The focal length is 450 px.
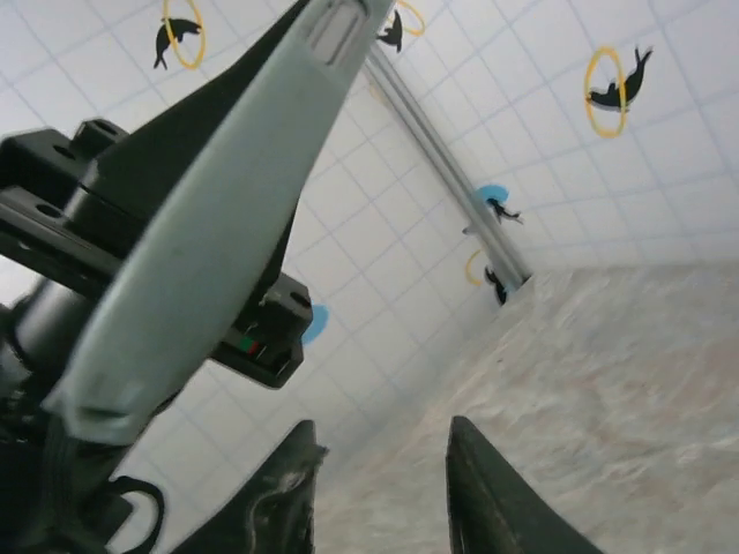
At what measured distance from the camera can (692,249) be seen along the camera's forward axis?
22.44 inches

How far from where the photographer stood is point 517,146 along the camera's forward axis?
683 mm

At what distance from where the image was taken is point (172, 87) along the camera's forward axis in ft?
2.201

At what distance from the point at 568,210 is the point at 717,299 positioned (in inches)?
9.98

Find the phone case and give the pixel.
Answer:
(208, 231)

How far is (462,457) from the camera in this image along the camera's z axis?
3.23 inches

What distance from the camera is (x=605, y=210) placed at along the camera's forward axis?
635 mm

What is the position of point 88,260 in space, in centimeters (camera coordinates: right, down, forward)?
(-7.3, -0.4, 11.5)

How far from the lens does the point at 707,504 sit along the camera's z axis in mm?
325

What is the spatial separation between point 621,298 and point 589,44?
0.316 metres

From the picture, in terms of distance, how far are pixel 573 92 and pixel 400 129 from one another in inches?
12.83

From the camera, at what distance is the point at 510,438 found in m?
0.510

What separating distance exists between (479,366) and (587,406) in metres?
0.216

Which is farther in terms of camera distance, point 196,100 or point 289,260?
point 289,260

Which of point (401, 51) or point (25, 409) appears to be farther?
point (401, 51)

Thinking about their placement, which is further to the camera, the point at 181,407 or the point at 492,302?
the point at 492,302

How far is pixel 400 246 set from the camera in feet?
2.646

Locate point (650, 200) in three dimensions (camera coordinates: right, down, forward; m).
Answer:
(0.353, -0.099, 0.571)
